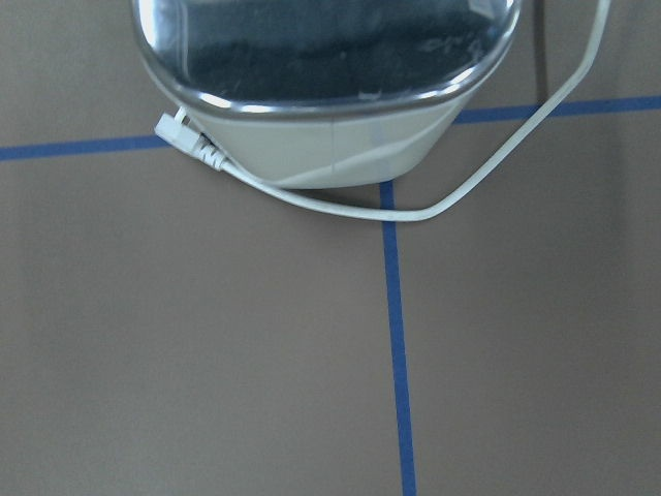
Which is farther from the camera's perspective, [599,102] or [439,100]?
[599,102]

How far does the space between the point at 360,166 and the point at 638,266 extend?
0.247 meters

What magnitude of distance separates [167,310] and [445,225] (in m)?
0.226

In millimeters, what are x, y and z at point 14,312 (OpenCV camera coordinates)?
(-248, 49, 376)

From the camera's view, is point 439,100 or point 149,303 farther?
point 149,303

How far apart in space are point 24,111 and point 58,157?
50mm

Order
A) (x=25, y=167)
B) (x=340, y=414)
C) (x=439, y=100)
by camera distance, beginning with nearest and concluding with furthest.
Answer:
(x=439, y=100), (x=340, y=414), (x=25, y=167)

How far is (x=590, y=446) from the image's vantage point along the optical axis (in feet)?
1.164

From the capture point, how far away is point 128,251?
378mm

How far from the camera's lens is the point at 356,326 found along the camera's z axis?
368 mm

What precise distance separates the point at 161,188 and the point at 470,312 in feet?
0.853

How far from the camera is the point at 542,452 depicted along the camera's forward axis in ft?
1.166

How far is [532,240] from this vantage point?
370 mm

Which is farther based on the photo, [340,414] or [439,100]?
[340,414]

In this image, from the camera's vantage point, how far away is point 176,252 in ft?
1.235

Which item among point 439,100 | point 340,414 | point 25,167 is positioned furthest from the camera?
point 25,167

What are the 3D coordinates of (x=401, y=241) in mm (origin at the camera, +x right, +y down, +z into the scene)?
(55, -7, 373)

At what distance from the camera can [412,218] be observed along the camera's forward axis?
37.0cm

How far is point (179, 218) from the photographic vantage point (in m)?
0.379

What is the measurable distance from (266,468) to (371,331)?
0.423 ft

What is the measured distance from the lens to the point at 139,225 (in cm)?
37.9

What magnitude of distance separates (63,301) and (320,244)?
0.678ft

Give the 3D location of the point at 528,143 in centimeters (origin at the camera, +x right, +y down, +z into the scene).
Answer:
(15.5, -8.4, 37.7)
